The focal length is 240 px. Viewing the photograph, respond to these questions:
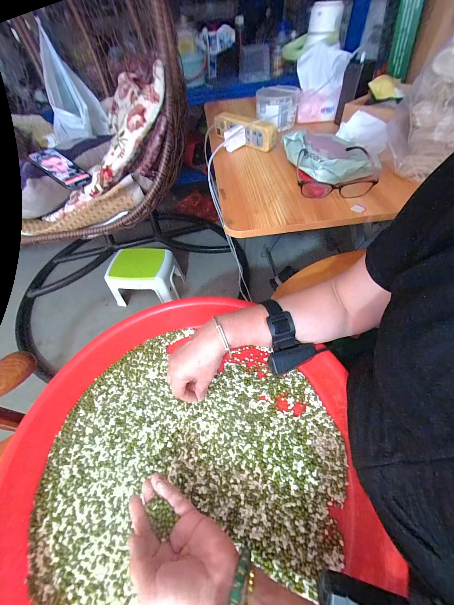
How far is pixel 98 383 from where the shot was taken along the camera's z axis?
46.2 cm

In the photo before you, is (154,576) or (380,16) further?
(380,16)

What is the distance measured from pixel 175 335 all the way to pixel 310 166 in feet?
1.478

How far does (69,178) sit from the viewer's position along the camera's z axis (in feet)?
2.068

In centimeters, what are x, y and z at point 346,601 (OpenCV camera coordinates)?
(8.9, 22.2, 17.6)

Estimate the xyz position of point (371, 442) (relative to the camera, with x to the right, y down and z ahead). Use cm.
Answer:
(14.7, 14.2, 24.2)

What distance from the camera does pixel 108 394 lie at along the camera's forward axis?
1.455ft

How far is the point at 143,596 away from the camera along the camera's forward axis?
21.1 centimetres

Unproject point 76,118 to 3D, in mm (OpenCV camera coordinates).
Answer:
(-607, -745, 959)

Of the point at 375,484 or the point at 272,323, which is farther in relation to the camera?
the point at 272,323

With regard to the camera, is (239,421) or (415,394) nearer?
(415,394)

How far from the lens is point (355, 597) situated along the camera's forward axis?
180mm

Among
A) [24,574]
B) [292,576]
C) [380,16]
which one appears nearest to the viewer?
[292,576]

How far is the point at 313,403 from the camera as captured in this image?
0.384 m

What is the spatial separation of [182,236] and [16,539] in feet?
4.632

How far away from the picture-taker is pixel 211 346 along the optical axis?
0.333m

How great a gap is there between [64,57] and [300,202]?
4.323ft

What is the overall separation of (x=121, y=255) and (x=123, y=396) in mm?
826

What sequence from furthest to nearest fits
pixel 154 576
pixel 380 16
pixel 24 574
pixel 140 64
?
pixel 380 16 > pixel 140 64 > pixel 24 574 > pixel 154 576

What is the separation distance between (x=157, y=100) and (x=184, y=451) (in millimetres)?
708

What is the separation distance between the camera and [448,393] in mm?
169

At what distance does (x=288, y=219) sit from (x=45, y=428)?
1.811ft

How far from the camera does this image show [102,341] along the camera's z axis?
1.515 ft
